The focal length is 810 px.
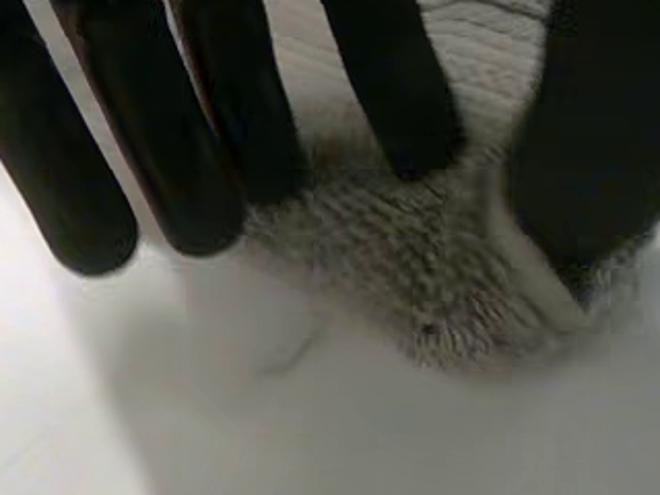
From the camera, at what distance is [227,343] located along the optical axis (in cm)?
16.9

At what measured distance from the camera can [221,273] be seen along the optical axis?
0.18 meters

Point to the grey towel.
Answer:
(458, 258)

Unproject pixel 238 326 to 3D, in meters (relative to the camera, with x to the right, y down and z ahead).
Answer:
(-0.019, 0.017, 0.171)

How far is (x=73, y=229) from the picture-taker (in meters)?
0.13

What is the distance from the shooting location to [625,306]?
0.14 meters

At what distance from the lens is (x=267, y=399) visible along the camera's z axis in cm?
15.6

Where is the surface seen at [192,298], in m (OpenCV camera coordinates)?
(-0.031, 0.011, 0.183)

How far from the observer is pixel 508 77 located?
0.18 metres

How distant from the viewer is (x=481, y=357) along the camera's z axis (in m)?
0.14

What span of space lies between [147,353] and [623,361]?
0.10m

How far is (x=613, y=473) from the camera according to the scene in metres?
0.12
